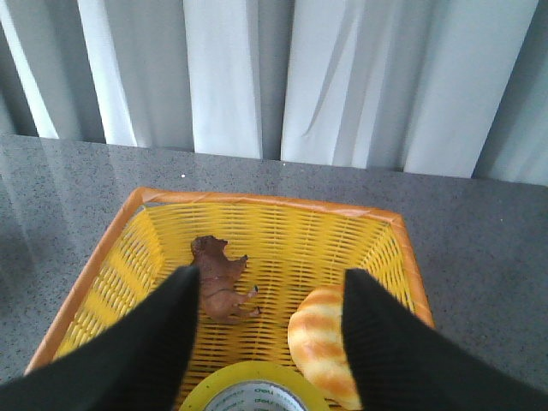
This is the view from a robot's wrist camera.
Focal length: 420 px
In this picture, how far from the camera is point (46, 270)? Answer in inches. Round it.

Its depth is about 18 inches.

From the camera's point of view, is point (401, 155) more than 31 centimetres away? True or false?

True

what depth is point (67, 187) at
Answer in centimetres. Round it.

The camera is 56 centimetres from point (67, 187).

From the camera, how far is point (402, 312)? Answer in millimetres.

About 88 millimetres from the camera.

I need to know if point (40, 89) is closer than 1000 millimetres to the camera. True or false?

True

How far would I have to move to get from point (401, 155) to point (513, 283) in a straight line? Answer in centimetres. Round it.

My estimate is 24 centimetres.

